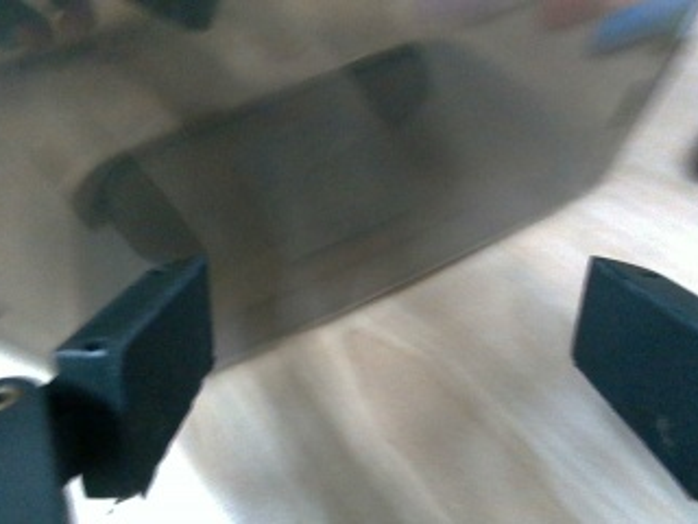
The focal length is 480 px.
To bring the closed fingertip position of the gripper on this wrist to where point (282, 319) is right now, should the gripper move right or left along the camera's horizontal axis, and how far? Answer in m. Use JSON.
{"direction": "left", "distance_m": 0.027}

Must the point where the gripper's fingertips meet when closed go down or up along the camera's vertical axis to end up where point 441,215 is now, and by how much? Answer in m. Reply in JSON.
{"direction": "up", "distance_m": 0.019}

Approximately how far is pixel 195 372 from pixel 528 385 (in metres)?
0.092

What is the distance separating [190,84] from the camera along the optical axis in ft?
0.227

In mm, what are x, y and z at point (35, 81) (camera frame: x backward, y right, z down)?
(-71, -48, -27)

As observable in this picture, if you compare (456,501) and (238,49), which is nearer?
(238,49)

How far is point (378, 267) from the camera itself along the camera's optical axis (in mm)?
133

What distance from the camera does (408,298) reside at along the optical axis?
0.153m

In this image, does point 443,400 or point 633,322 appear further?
point 443,400

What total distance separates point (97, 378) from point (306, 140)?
5.0 cm

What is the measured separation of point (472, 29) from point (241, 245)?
0.063 m

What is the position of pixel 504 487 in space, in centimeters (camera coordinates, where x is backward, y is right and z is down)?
(-11.8, 3.9, 5.6)

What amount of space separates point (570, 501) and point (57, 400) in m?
0.113

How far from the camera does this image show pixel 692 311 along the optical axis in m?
0.070

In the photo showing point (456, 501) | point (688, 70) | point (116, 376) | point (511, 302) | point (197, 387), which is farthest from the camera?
point (688, 70)

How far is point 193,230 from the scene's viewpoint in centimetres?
9.0

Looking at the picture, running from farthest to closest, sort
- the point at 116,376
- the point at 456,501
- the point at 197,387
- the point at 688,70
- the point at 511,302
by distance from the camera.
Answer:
the point at 688,70 > the point at 511,302 > the point at 456,501 > the point at 197,387 > the point at 116,376

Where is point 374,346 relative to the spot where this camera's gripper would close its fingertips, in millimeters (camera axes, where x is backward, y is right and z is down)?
(-33, 0, 19)

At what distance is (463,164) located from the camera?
0.123 metres

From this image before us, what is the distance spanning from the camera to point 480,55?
9.9 cm

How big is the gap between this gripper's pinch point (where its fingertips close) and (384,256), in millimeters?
19

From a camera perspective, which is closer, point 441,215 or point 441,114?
point 441,114

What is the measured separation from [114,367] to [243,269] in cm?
4.5

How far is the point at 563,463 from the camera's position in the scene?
120 mm

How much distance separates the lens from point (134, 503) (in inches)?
4.96

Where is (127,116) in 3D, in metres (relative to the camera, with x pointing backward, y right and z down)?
(-0.069, -0.033, -0.021)

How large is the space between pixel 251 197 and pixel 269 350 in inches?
2.83
